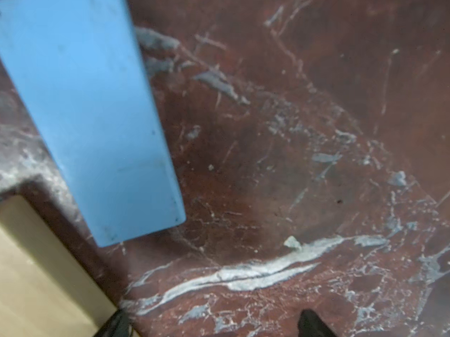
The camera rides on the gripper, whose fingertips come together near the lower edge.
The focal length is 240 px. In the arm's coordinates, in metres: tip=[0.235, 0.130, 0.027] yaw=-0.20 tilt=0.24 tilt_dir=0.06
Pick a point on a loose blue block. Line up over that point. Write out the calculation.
Loose blue block: pixel (83, 105)
Where the gripper would land: (205, 284)
Offset right in the image ≈ -0.033 m
Offset up in the image ≈ 0.077 m
Image right, in the arm's axes = (cos(yaw), sin(yaw)) = (cos(-0.20), sin(-0.20)) = (0.980, -0.199)
Image up, in the arm's axes = (-sin(yaw), cos(yaw)) = (0.199, 0.980)
Move = offset right · image right + offset up · image up = -0.033 · (0.980, -0.199) + 0.077 · (0.199, 0.980) = (-0.017, 0.082) m
Target = tip + move = (0.235, 0.130) + (-0.017, 0.082) = (0.218, 0.212) m
Length of the move = √((-0.017)² + 0.082²) = 0.084 m
Lined up already (within 0.02 m)? 0.084 ≥ 0.02, so no
